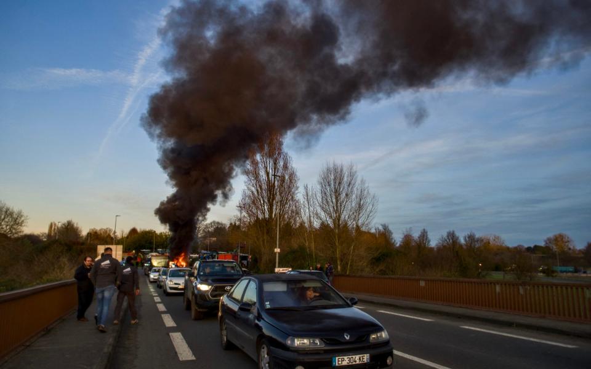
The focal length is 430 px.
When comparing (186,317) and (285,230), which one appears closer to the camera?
(186,317)

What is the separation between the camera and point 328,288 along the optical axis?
6.47 metres

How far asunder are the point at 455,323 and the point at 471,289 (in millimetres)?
3046

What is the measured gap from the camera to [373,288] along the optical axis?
1958 cm

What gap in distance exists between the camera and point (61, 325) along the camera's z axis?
9648 mm

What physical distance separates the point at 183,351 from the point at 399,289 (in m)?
11.9

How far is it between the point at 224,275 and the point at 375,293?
9345 millimetres

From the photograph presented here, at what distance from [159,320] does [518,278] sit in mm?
24918

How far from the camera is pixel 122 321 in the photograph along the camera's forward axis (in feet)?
35.0

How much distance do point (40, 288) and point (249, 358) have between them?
4849mm

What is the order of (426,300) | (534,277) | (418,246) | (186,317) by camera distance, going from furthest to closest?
1. (418,246)
2. (534,277)
3. (426,300)
4. (186,317)

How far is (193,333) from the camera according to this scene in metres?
9.30

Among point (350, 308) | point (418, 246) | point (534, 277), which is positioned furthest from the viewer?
point (418, 246)

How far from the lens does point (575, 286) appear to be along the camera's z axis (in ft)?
34.2

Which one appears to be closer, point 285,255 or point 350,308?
point 350,308

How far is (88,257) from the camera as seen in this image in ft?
35.6

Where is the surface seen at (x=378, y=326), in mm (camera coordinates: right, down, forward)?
(1000, 1708, 5102)

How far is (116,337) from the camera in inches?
327

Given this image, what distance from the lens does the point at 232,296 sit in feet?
24.4

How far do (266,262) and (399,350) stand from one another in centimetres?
3260

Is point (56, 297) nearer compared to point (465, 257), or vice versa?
point (56, 297)

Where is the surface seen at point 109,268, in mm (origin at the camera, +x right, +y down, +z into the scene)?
(-4106, 1853, 9383)

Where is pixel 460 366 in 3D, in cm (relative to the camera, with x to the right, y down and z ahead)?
(242, 267, 624)
